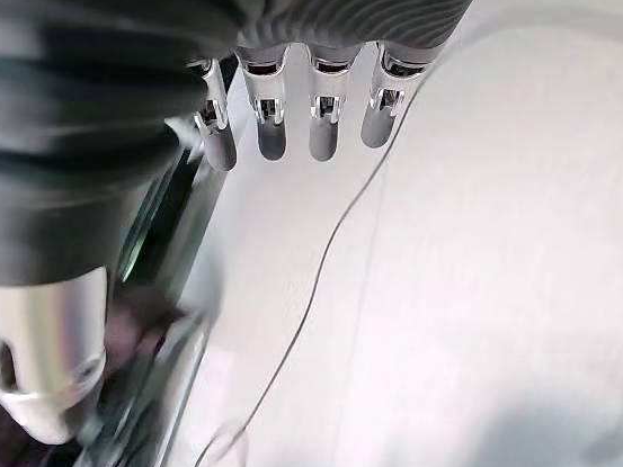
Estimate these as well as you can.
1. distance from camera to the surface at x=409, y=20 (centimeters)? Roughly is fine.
About 7 cm
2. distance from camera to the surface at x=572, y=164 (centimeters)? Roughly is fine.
About 52 cm
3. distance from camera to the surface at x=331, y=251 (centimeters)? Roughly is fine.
About 76 cm
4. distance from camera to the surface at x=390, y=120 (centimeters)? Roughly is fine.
About 19 cm
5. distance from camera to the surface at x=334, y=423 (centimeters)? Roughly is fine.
About 63 cm
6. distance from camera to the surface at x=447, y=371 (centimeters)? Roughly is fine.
About 53 cm
